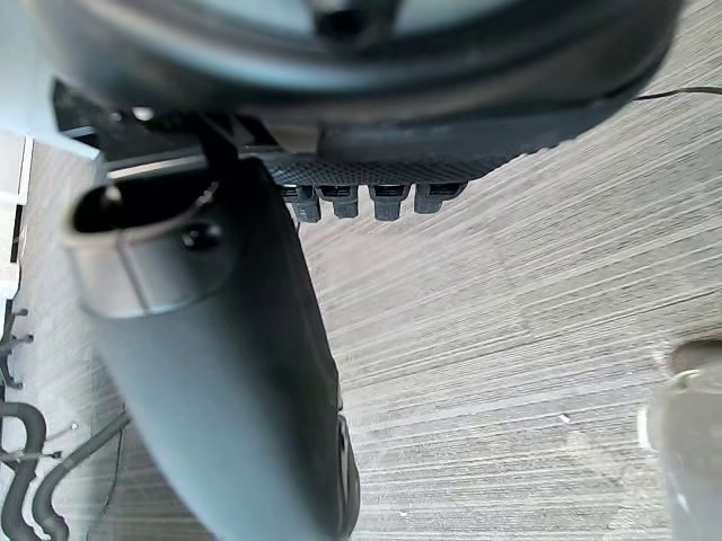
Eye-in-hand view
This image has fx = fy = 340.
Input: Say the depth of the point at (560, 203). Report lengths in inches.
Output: 23.4 inches, roughly.
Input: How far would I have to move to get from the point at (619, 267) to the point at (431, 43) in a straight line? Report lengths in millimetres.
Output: About 622 millimetres, straight-line.
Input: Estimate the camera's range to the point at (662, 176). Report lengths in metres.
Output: Looks like 0.515 metres.
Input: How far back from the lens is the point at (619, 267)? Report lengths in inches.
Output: Maybe 20.9 inches.
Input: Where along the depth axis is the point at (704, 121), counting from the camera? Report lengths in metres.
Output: It's roughly 0.496 metres from the lens.
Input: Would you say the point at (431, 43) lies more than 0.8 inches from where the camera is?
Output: Yes
